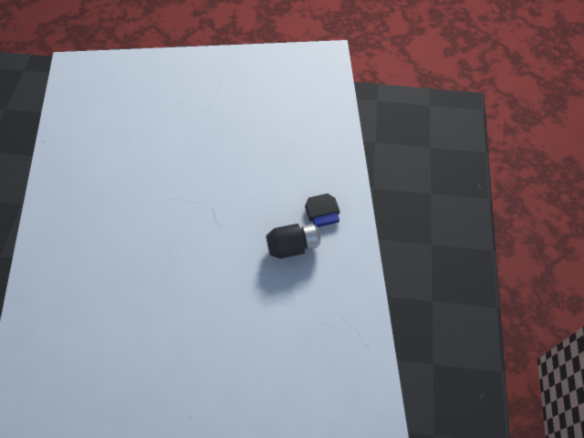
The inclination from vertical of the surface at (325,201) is 86 deg.
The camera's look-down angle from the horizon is 61 deg.
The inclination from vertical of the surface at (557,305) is 90 deg.
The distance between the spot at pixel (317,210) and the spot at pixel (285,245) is 5 cm.
